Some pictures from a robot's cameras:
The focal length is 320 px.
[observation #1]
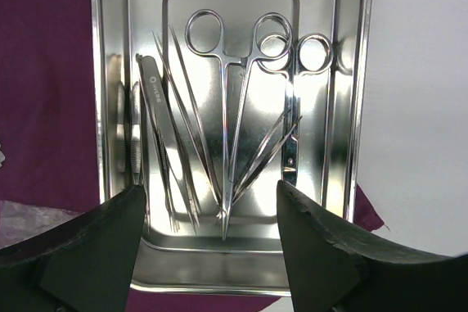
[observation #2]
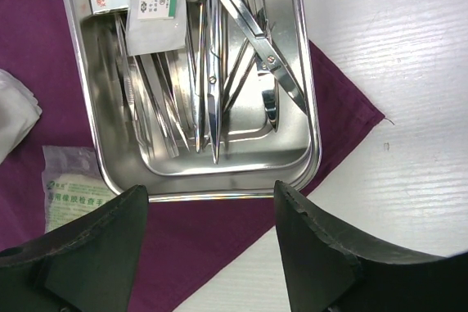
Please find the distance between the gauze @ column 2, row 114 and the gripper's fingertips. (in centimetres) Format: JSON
{"estimate_cm": 25.9}

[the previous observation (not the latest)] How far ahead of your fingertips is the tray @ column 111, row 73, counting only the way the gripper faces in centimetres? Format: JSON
{"estimate_cm": 8.9}

